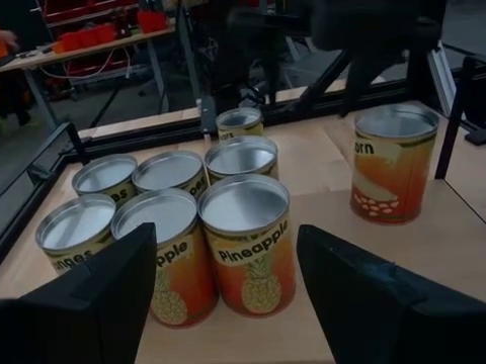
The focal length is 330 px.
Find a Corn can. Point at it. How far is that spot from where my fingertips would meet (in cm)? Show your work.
Where the fingertips would meet: at (235, 242), depth ≈ 11.0 cm
Corn can: at (394, 161), depth ≈ 28.3 cm
Forward = object depth − fingertip depth = 28.3 − 11.0 = 17.3 cm
Right of the fingertips ≈ 15.5 cm
Down from the fingertips ≈ -4.0 cm
Straight-line distance = √(forward² + right² + down²) = √(17.3² + 15.5² + (-4.0)²) = 23.6 cm
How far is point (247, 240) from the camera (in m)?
0.223
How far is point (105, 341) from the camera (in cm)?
6.3
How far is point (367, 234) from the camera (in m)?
0.319
